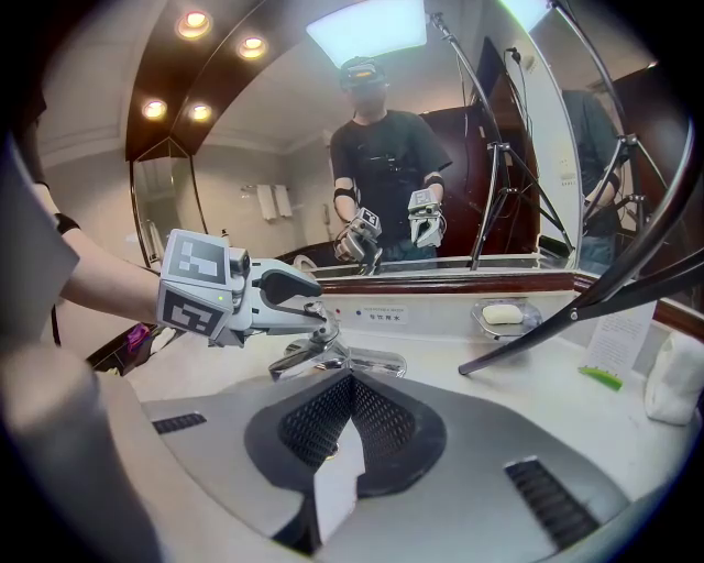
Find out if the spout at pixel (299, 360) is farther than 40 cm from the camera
No.
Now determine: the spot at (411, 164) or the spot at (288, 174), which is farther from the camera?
spot at (288, 174)
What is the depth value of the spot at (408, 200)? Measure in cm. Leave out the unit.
71.8
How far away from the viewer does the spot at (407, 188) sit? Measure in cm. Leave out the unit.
69.7
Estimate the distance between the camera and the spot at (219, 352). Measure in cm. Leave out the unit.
38.8
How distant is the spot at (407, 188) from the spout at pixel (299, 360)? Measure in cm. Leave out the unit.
80.2
